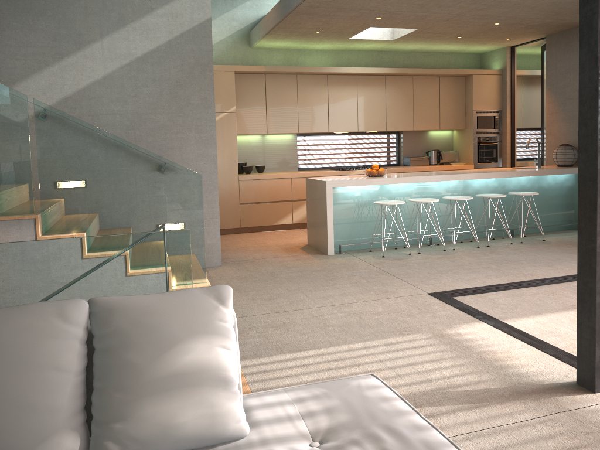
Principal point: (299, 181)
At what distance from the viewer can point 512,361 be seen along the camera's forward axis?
3118mm

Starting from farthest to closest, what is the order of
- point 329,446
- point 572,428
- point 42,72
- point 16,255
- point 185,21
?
1. point 185,21
2. point 42,72
3. point 572,428
4. point 16,255
5. point 329,446

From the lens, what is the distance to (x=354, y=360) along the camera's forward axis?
3212 millimetres

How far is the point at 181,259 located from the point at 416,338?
193cm

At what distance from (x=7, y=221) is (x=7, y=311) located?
2.72 metres

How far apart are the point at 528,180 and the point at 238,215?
425 centimetres

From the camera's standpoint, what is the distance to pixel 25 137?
4013 millimetres

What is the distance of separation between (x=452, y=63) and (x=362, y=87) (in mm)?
2092

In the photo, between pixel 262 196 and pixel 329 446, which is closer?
pixel 329 446

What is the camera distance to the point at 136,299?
1692mm

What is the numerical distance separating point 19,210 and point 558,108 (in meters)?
7.48

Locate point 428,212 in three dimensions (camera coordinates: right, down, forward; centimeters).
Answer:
(168, 41, 680)

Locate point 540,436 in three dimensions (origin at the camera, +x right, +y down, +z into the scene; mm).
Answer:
(1083, 1147, 2332)

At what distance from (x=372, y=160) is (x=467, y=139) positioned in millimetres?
1727

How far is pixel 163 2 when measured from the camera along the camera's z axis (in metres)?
5.52

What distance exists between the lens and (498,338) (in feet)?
11.5

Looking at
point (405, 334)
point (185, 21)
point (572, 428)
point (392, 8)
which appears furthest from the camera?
point (392, 8)

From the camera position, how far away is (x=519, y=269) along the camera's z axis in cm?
530

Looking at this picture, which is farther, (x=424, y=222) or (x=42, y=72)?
(x=424, y=222)

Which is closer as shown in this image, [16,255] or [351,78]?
[16,255]

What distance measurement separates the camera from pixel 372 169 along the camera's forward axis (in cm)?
683

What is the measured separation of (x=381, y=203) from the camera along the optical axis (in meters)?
6.10

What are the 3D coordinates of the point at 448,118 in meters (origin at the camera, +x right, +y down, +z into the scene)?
(2.64, -1.12, 9.21)
